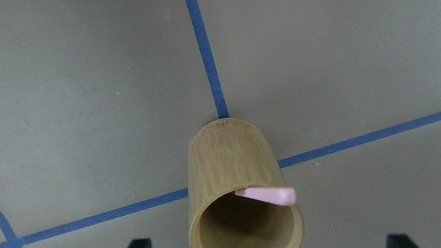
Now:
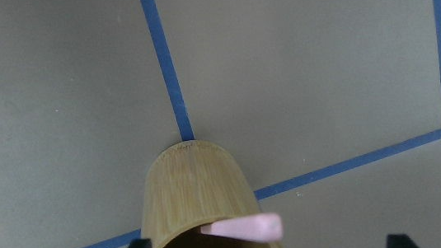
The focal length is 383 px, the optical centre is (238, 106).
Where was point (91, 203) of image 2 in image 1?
[144, 167]
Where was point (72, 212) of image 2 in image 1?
[130, 174]
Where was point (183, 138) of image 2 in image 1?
[220, 116]
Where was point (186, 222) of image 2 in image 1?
[226, 187]
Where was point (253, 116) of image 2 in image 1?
[279, 98]
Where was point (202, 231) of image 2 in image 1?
[237, 193]
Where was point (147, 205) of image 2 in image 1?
[193, 172]
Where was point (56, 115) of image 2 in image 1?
[117, 96]
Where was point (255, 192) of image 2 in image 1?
[280, 161]
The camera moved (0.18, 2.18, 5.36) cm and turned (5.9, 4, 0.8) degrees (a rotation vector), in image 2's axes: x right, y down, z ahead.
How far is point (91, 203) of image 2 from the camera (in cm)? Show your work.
Same point in image 1: (144, 167)
Lens distortion: small
With the camera's turn undone = (144, 167) rotated by (-5.9, -4, -0.8) degrees = (114, 212)
Disparity in x = 114 - 91 = 23 px
Pixels from centre = 114 - 238 = -124 px
Depth = (focal length · move right - pixels from centre · move ahead) / disparity = (383 · 0.18 - (-124) · 5.36) / 23 = (68.94 - (-664.64)) / 23 = 733.58 / 23 = 31.9 cm
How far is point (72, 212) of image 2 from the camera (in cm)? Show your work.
Same point in image 1: (130, 174)
Lens distortion: small
With the camera's turn undone = (130, 174) rotated by (-5.9, -4, -0.8) degrees = (99, 219)
Disparity in x = 99 - 72 = 27 px
Pixels from centre = 99 - 238 = -139 px
Depth = (focal length · move right - pixels from centre · move ahead) / disparity = (383 · 0.18 - (-139) · 5.36) / 27 = (68.94 - (-745.04)) / 27 = 813.98 / 27 = 30.1 cm
